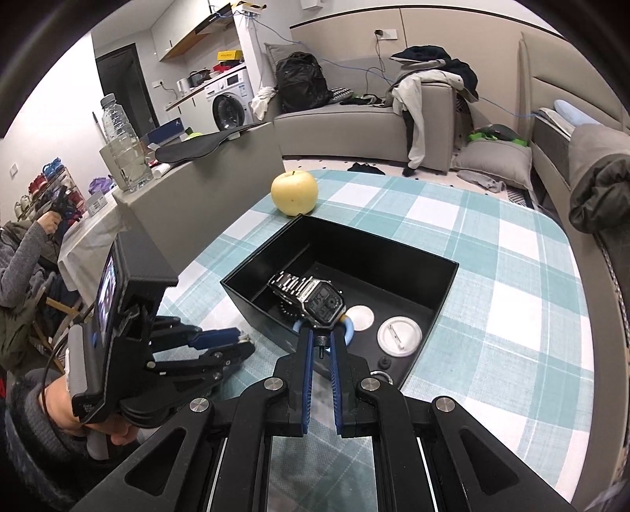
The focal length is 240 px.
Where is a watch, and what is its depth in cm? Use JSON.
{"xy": [318, 301], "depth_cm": 21.6}
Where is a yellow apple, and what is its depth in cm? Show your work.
Position in the image: (294, 189)
Opposite edges: (271, 198), (317, 187)
Size in pixels = sqrt((317 - 271)**2 + (198 - 187)**2) = 47 px
Physical size ~ 7.3 cm
Distance from the camera = focal length * physical size / size in pixels = 240 * 7.3 / 47 = 37.3 cm
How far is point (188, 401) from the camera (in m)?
0.135
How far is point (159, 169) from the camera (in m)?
0.341
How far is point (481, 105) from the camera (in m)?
1.098
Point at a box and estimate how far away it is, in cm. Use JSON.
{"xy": [392, 278], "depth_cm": 23.7}
